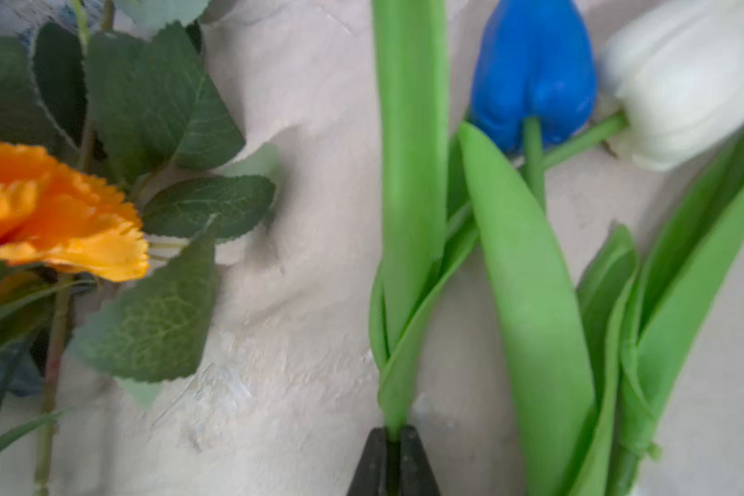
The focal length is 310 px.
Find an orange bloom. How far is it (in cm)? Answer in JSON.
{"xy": [34, 212], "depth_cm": 7.1}
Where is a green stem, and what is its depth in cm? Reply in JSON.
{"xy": [535, 179], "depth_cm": 8.1}
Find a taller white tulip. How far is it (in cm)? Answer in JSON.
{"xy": [700, 60], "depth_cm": 7.1}
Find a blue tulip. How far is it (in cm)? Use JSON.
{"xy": [535, 70], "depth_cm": 8.0}
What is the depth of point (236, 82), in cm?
12.6
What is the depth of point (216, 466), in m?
0.11
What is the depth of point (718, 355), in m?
0.09
